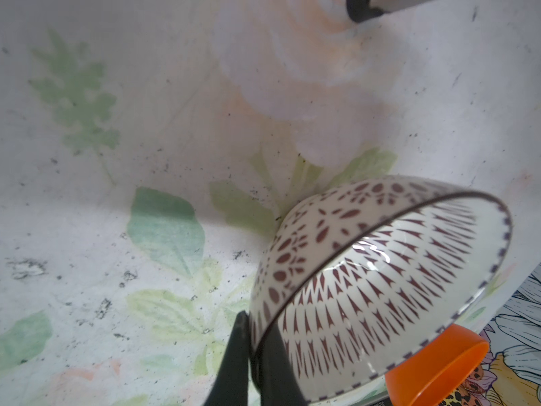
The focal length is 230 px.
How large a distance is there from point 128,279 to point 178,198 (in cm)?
4.7

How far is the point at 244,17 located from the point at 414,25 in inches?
3.46

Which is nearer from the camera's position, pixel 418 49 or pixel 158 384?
pixel 418 49

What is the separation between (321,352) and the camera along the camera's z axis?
131mm

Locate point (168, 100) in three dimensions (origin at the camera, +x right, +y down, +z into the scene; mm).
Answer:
(-39, -36, 83)

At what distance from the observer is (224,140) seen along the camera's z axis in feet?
0.32

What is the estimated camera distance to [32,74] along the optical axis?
0.210 ft

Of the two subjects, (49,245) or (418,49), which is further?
(418,49)

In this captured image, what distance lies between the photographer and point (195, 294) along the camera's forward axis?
131 millimetres

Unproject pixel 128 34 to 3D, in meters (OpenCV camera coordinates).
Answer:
(-0.047, -0.052, 0.070)

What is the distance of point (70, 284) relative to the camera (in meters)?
0.10

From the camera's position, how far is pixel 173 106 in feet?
0.28

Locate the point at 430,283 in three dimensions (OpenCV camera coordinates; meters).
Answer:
(0.085, 0.040, 0.130)

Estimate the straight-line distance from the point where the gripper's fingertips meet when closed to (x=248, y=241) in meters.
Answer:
0.04

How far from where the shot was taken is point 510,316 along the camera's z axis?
515 millimetres

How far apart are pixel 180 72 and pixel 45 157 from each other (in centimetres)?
5.5

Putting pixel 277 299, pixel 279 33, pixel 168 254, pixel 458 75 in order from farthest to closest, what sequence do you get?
pixel 458 75, pixel 168 254, pixel 279 33, pixel 277 299

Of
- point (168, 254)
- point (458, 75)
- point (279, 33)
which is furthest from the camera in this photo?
point (458, 75)

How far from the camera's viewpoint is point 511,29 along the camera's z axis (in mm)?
145

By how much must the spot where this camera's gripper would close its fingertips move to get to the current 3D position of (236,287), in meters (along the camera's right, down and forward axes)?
(-0.014, 0.001, 0.047)

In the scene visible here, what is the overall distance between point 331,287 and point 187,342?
0.10 m

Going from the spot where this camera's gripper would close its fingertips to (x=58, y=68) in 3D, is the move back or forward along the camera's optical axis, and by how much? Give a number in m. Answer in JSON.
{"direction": "back", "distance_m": 0.030}

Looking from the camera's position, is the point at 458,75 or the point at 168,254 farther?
the point at 458,75

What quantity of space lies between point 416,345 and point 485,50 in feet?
0.54

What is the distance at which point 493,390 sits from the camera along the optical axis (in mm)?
527

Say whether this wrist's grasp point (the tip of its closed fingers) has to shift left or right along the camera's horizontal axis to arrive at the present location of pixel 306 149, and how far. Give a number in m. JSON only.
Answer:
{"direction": "right", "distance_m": 0.025}

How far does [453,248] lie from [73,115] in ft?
0.55
